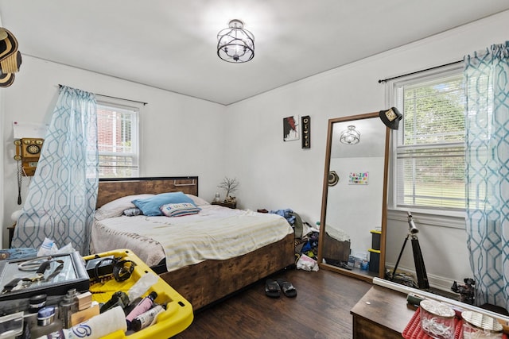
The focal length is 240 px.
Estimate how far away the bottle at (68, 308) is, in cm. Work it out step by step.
Edge pixels: (68, 290), (68, 328)
Real size ≈ 9.6 cm
Size in the image = 328 - 290 = 38 px
Depth = focal length × real size / size in the image = 240 × 9.6 / 38 = 60.6 cm
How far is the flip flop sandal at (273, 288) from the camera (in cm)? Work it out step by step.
Edge pixels: (272, 279), (272, 298)
Real size ≈ 18.2 cm
Size in the image = 298 - 279 = 19 px
Depth = focal length × real size / size in the image = 240 × 18.2 / 19 = 229.9 cm
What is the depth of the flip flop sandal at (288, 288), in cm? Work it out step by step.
Edge pixels: (281, 279), (291, 298)
Real size ≈ 20.1 cm
Size in the image = √((291 - 281)² + (298 - 279)²) = 21 px
Depth = focal length × real size / size in the image = 240 × 20.1 / 21 = 229.7 cm
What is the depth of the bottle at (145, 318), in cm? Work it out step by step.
Edge pixels: (130, 329), (165, 308)
Real size ≈ 10.6 cm
Size in the image = √((165 - 130)² + (329 - 308)²) = 41 px
Depth = focal length × real size / size in the image = 240 × 10.6 / 41 = 62.0 cm
